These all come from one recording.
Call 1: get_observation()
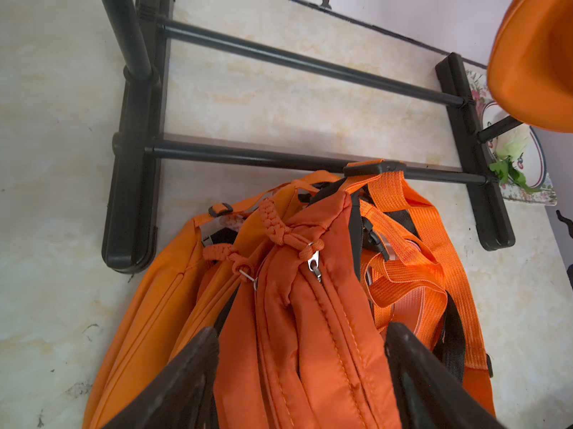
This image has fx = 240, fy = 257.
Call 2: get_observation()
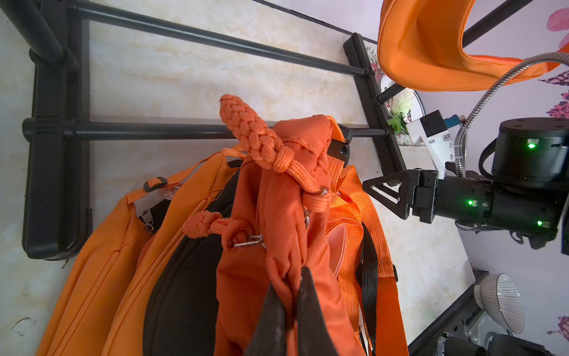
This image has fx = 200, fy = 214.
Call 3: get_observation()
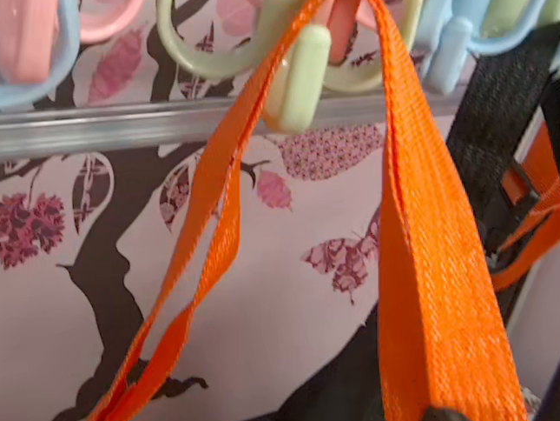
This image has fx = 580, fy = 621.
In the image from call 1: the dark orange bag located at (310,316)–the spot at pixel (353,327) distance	27 mm
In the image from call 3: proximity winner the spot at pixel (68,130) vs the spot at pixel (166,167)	the spot at pixel (68,130)
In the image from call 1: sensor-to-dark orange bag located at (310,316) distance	145 mm
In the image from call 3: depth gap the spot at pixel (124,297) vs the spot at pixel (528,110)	375 mm
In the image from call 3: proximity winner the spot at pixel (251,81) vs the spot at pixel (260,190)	the spot at pixel (251,81)
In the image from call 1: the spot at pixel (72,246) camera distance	243 mm
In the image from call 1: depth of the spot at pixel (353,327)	145 mm
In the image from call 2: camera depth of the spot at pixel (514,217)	230 mm
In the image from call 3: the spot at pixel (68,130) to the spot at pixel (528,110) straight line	356 mm
